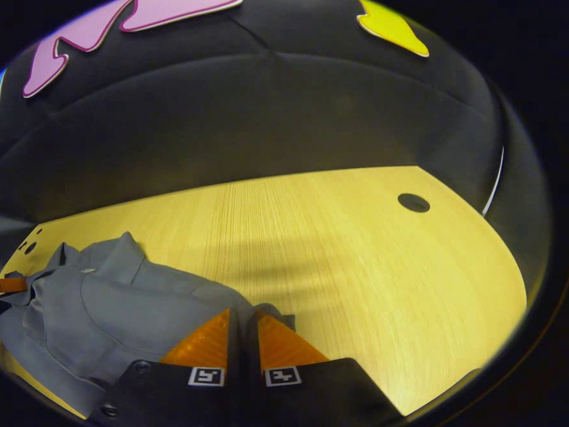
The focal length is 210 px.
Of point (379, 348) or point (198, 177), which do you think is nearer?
point (379, 348)

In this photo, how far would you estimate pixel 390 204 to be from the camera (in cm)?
27.2

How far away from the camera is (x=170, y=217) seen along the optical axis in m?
0.269

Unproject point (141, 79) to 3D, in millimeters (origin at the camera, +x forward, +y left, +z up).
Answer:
(157, 160, 198)

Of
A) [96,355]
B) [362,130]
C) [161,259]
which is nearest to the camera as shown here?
[96,355]

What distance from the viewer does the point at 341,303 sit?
15.3 cm

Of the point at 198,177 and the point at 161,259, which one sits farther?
the point at 198,177

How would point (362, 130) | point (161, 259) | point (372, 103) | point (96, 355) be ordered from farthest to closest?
point (362, 130)
point (372, 103)
point (161, 259)
point (96, 355)

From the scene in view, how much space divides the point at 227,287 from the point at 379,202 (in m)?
0.235

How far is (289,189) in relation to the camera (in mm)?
313

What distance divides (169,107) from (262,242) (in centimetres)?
22.9

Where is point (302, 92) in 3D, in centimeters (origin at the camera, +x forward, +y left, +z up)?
(23.7, -3.4, 18.4)

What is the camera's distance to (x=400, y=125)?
300mm

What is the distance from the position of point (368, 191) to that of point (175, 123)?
0.979ft

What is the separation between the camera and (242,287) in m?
0.175

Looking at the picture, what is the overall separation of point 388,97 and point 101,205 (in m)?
0.577

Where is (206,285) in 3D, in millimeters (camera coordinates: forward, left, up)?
(161, 67, -72)

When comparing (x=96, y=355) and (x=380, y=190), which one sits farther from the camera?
(x=380, y=190)

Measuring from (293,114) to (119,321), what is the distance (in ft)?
1.126

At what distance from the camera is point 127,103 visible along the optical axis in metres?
0.175

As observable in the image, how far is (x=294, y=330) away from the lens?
0.134m

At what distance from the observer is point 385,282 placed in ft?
0.546

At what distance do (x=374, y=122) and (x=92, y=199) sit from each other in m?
0.545
